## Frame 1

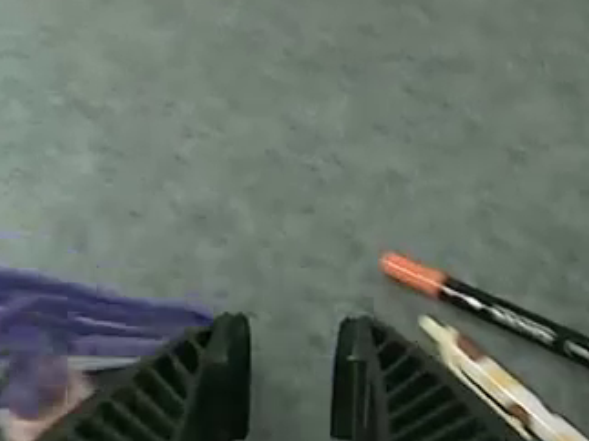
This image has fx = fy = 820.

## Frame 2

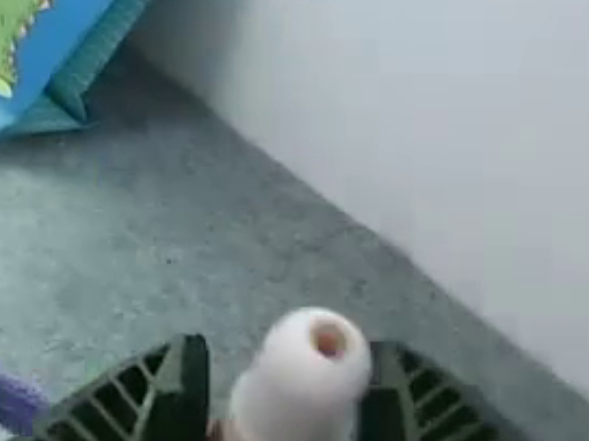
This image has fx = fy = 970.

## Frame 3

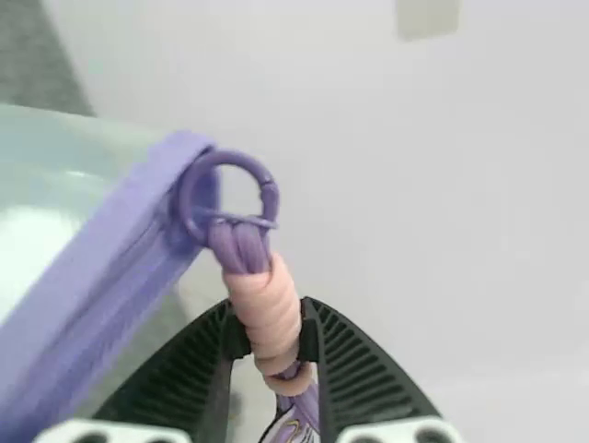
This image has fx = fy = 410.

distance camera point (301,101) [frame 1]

0.395 m

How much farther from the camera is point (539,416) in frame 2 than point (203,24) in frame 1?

0.072 m

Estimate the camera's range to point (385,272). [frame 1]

0.337 m

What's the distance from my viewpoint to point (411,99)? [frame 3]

0.429 m

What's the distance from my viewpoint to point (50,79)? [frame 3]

0.394 m

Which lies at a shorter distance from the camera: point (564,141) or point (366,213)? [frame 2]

point (564,141)

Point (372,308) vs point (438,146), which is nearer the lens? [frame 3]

point (438,146)

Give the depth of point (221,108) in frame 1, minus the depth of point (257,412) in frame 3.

-0.262 m

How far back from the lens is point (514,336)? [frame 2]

0.542 m

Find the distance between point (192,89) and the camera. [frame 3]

0.434 m

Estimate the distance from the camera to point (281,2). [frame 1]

0.435 m

